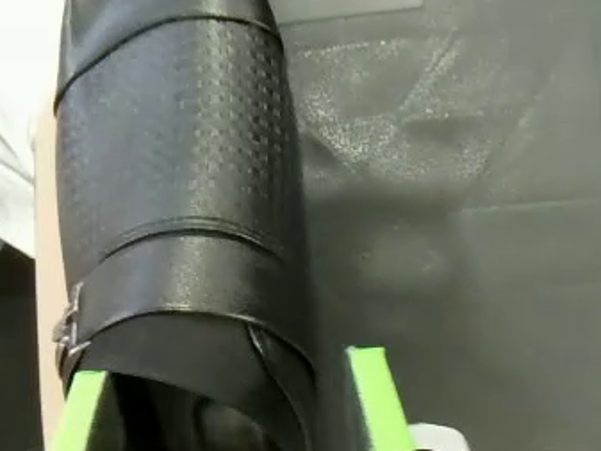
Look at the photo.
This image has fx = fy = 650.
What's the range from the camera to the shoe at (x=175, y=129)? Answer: 6.8 in
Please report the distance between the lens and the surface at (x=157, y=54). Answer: 7.3 in
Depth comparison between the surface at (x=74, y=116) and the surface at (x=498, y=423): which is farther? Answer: the surface at (x=498, y=423)
